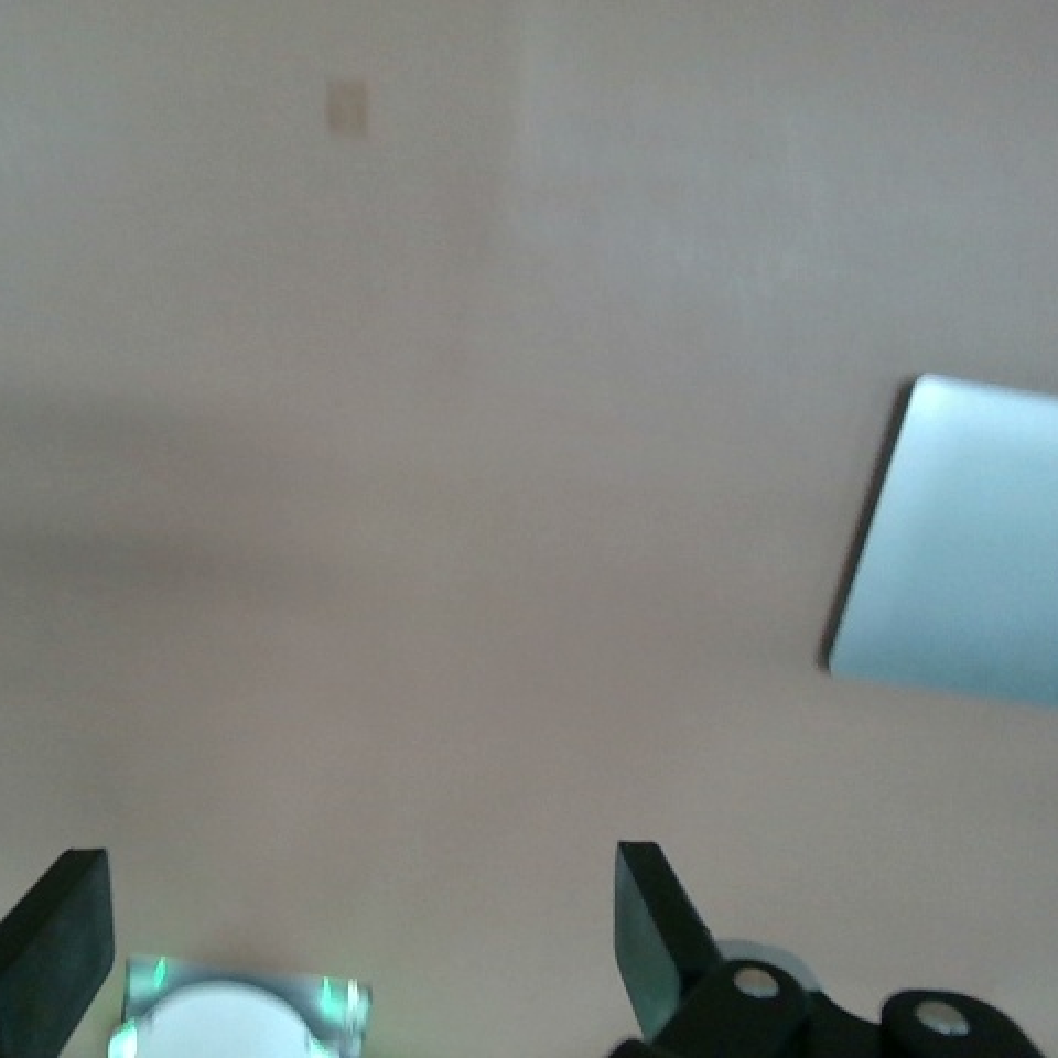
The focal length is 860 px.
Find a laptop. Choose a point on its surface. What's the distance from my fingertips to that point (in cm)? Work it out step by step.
Where the fingertips would meet: at (367, 861), depth ~ 16.4 cm
Laptop: at (979, 594), depth ~ 58.6 cm
Ahead = object depth - fingertip depth = 58.6 - 16.4 = 42.2 cm
Right of the fingertips ~ 39.7 cm
Down from the fingertips ~ -2.4 cm
Distance = sqrt(ahead**2 + right**2 + down**2) = sqrt(42.2**2 + 39.7**2 + (-2.4)**2) = 58.0 cm
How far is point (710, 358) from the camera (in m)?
0.545
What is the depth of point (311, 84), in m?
0.498
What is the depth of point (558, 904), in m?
0.660
